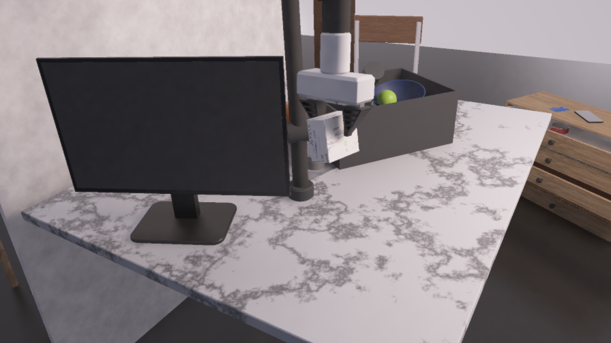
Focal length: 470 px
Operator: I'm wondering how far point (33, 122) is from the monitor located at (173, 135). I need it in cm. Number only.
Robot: 49.8
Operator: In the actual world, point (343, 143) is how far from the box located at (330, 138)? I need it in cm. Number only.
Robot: 3.3
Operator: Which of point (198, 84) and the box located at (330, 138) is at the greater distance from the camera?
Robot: point (198, 84)
